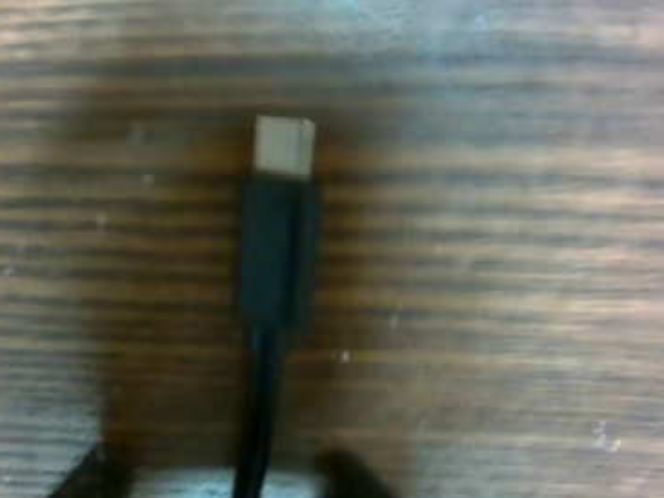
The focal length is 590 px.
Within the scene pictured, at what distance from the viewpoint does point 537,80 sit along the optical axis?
91 mm

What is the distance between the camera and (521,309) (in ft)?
0.323

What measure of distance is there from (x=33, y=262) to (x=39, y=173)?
0.014 meters

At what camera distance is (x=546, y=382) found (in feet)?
0.334

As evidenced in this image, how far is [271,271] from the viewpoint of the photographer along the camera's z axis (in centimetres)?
8.7

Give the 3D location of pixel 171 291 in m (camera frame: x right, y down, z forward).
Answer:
(-0.025, 0.007, 0.091)

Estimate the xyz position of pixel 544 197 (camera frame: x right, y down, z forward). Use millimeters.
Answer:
(31, -8, 95)

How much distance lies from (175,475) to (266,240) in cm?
4.5

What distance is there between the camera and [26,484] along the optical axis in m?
0.095

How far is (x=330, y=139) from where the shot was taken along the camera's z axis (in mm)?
89

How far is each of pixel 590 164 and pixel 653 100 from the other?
0.012 m

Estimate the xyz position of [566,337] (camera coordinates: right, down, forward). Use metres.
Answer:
(0.037, 0.014, 0.100)

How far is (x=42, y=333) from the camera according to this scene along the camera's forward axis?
0.089m

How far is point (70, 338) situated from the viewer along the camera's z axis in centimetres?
9.0

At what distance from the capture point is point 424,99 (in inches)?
3.53

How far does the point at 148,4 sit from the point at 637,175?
7.6 cm

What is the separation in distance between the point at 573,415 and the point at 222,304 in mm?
61

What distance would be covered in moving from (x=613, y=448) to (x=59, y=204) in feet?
0.326
